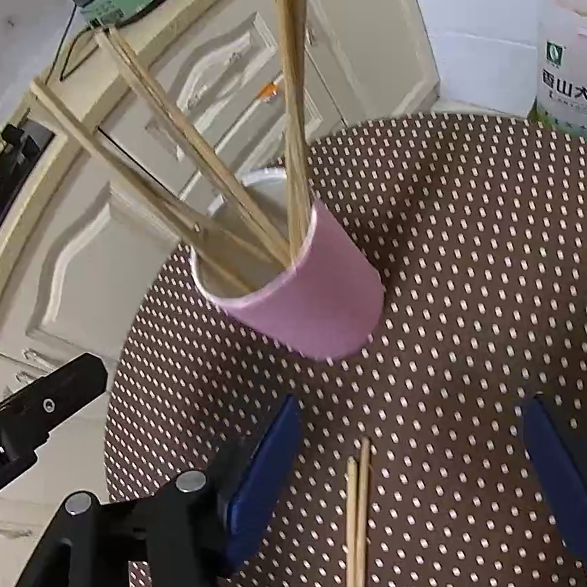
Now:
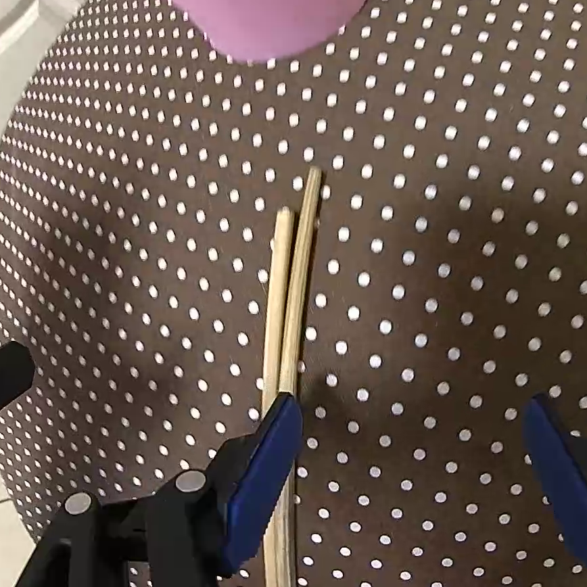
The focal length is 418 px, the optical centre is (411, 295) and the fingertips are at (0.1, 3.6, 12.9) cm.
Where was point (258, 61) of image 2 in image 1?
[321, 359]
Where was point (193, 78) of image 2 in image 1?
[279, 363]
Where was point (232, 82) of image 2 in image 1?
[307, 371]
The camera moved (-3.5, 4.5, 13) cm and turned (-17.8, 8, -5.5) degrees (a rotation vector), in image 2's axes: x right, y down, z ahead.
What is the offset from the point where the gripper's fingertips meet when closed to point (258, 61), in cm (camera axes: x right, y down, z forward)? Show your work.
In image 1: (321, 359)
Lens distortion: too large to triangulate
Estimated depth: about 13.5 cm
Right of the camera: about -5.9 cm
Down from the camera: about -9.1 cm
From the fingertips = (right, down, depth) - fingertips = (-5.9, -9.1, 13.5) - (0.1, 3.6, 12.9) = (-6.0, -12.7, 0.6) cm
Would the fingertips close on that exact spot? no
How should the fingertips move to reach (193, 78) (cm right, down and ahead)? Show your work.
In image 1: (279, 363)
Lens distortion: too large to triangulate
Estimated depth: about 13.7 cm
Right of the camera: about -8.9 cm
Down from the camera: about -8.9 cm
From the fingertips = (right, down, depth) - fingertips = (-8.9, -8.9, 13.7) - (0.1, 3.6, 12.9) = (-9.0, -12.5, 0.8) cm
Would the fingertips close on that exact spot? no
